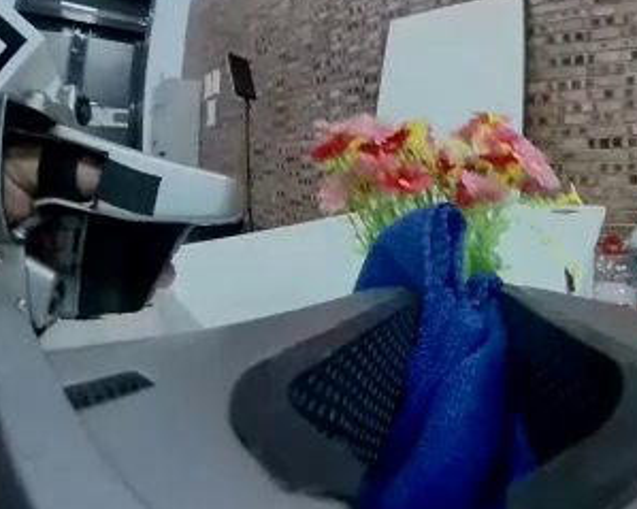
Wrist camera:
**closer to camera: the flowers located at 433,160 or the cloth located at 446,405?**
the cloth

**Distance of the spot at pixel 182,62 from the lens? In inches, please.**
180.4 inches

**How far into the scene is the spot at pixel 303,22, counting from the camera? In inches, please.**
92.3 inches

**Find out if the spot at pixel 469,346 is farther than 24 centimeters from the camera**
nope

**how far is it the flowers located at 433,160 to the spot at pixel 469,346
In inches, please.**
5.2 inches

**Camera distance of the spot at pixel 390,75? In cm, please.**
165.9 centimeters

